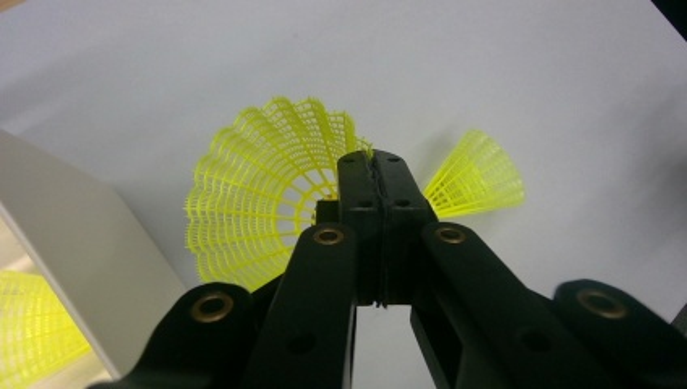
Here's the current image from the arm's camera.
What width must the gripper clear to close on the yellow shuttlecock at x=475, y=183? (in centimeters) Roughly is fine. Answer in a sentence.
Edge to edge, the yellow shuttlecock at x=475, y=183 spans 6 centimeters.
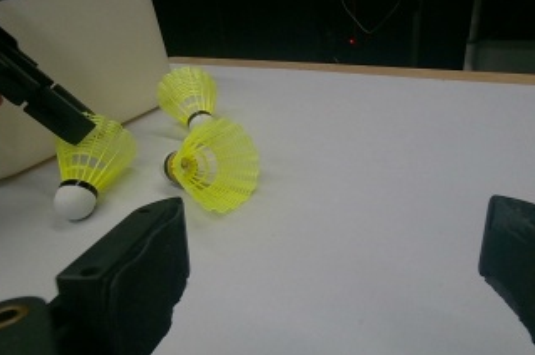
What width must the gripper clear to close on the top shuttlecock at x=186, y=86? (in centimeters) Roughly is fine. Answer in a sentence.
Edge to edge, the top shuttlecock at x=186, y=86 spans 6 centimeters.
